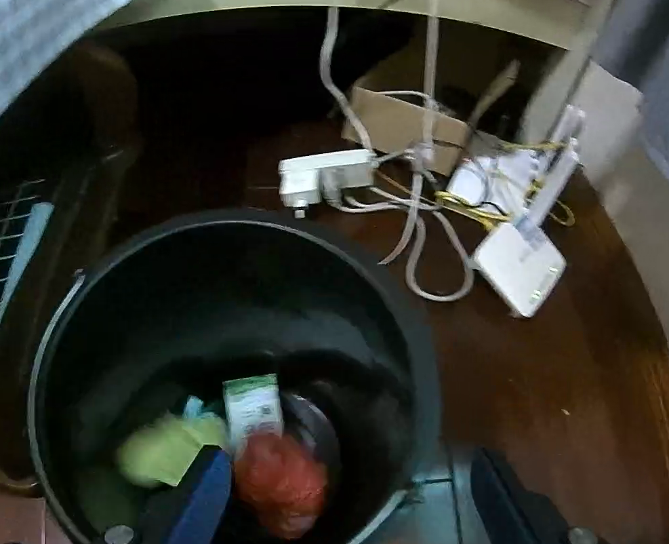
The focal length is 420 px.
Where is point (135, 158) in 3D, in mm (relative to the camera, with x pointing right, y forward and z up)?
(-303, 575, 185)

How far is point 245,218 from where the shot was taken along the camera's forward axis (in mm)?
275

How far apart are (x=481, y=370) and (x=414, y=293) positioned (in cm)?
13.3

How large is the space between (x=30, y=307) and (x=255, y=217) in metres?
0.343

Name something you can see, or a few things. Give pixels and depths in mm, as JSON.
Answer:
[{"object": "floor", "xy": [548, 391], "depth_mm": 467}, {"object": "black bin", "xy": [236, 296], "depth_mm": 336}]

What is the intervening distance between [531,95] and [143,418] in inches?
31.54

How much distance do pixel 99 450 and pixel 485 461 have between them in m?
0.275

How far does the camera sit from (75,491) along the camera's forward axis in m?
0.186

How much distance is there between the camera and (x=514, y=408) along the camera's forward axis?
0.454m

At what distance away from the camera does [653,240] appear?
1.571 feet

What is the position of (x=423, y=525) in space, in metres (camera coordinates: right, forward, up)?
(0.094, 0.371, -0.262)

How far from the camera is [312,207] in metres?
0.614

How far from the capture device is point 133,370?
0.312 meters

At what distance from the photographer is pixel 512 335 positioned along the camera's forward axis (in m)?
0.513

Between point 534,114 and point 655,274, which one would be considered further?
point 534,114

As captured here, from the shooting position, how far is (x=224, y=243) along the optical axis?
28.8 cm

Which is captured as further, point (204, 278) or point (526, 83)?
point (526, 83)

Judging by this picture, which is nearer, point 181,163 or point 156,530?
point 156,530
